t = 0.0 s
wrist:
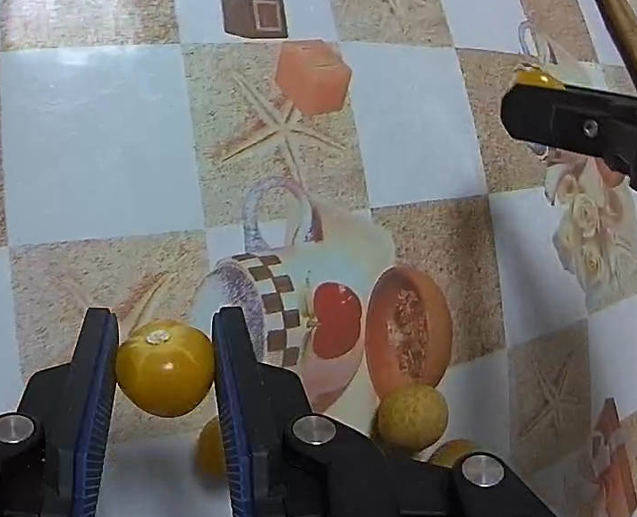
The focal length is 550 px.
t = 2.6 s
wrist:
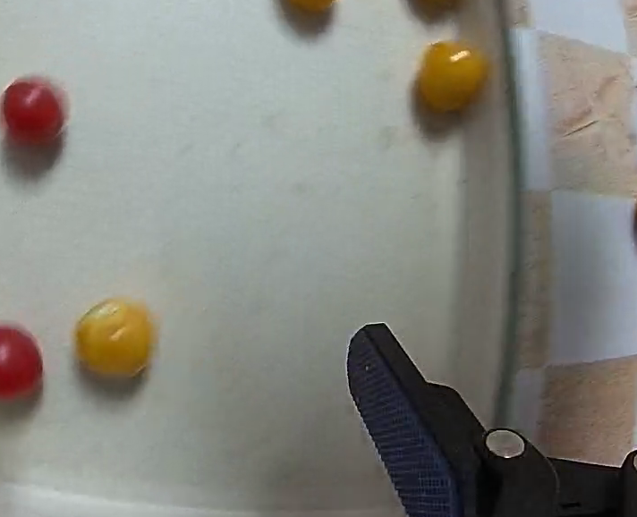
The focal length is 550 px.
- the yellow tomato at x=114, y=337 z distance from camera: 13.7 cm
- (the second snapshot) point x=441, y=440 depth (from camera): 8.6 cm
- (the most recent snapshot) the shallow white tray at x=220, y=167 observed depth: 16.3 cm
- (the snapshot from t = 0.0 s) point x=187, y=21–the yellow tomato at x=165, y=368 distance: 13.0 cm
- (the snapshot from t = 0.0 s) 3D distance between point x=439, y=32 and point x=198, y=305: 15.9 cm
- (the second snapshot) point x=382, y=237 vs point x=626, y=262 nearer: point x=382, y=237
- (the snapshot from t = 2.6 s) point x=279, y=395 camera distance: 16.7 cm
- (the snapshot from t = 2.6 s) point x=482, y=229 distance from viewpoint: 17.4 cm
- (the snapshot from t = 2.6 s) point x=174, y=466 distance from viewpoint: 15.7 cm
